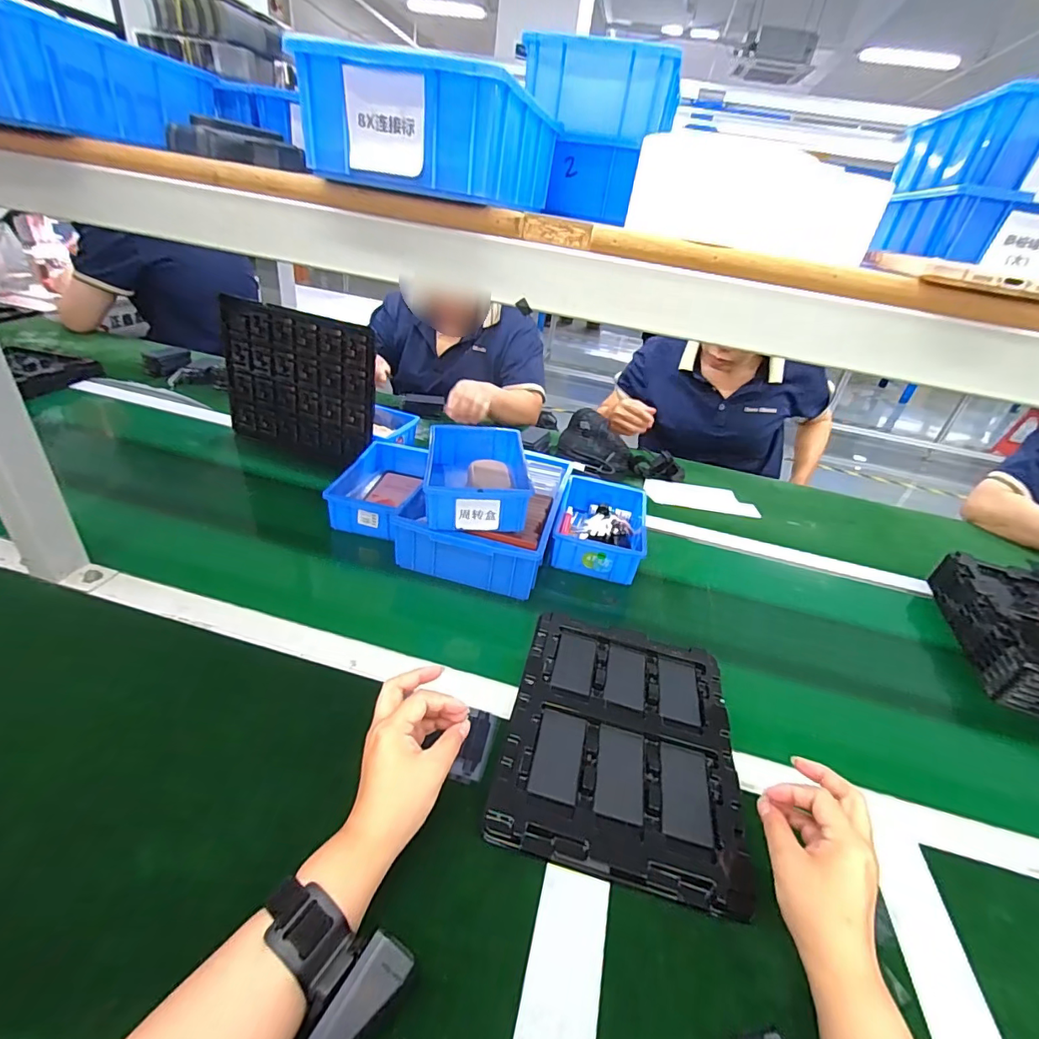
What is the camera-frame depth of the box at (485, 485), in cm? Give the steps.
Edges: (422, 488), (533, 488)
Real span across the line of sight ≈ 15.5 cm
Span in pixels = 533 − 422 = 111 px
Focal length ≈ 490 px
Depth = focal length × real span / span in pixels = 490 × 15.5 / 111 = 68.4 cm
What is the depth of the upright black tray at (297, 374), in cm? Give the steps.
Edges: (221, 297), (346, 468)
Real span across the line of sight ≈ 37.1 cm
Span in pixels = √((346 − 221)² + (468 − 297)²) = 212 px
Depth = focal length × real span / span in pixels = 490 × 37.1 / 212 = 85.8 cm
